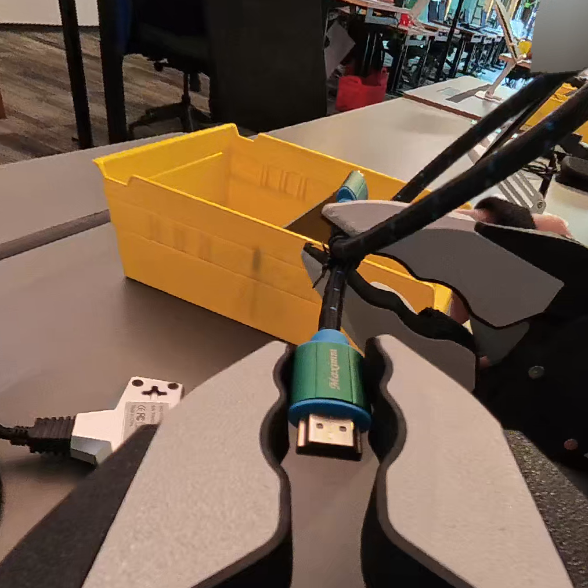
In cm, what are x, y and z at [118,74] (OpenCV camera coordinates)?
(-80.6, -99.6, 254.3)

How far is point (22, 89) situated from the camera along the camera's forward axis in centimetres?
349.1

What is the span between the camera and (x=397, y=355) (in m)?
0.114

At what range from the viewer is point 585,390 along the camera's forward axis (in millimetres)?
175

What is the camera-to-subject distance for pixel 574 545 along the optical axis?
6.2 centimetres

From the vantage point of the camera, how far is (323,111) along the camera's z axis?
1.696 m

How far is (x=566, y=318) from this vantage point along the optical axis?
0.562 feet

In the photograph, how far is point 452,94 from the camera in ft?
6.792

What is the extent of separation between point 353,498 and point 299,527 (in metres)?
0.041

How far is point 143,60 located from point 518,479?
551.6cm

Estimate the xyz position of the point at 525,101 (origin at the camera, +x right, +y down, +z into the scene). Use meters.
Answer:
(0.092, -0.073, 0.192)

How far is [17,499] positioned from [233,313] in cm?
21.4

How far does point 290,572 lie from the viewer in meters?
0.069

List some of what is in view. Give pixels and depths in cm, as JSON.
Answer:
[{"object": "grey table", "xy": [21, 314], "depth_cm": 38.6}, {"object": "silver switch", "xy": [141, 407], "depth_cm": 29.2}, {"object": "yellow bin", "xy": [226, 211], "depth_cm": 36.5}]
